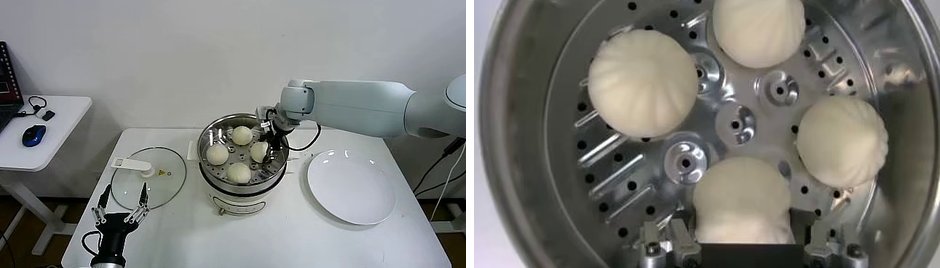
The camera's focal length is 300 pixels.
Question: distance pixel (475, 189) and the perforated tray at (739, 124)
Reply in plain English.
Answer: The vector from pixel (475, 189) to the perforated tray at (739, 124) has a length of 303 millimeters.

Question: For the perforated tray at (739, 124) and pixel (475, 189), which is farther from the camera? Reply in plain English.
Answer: In terms of distance to the camera, between the perforated tray at (739, 124) and pixel (475, 189) the larger belongs to pixel (475, 189).

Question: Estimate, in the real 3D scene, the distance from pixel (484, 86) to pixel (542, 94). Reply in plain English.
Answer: The distance of pixel (484, 86) from pixel (542, 94) is about 50 millimeters.

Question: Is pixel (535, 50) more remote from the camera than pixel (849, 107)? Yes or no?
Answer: no

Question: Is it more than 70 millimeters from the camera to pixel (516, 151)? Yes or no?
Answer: yes

